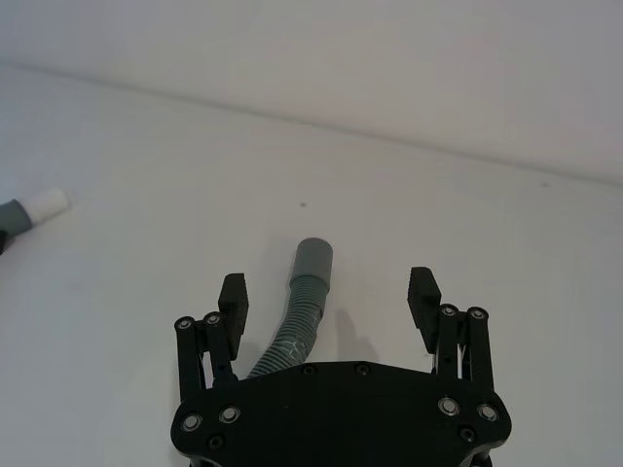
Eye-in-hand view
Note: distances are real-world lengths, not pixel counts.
dist the point at (519, 410) to the point at (92, 412) = 244 mm
camera range to the point at (92, 412) = 212 mm
measured depth of the point at (296, 199) = 358 mm
the point at (348, 282) distance from lens = 290 mm
point-to-point distance the point at (278, 119)–the point at (348, 282) = 261 mm
the point at (292, 430) or the point at (39, 412) in front = the point at (292, 430)
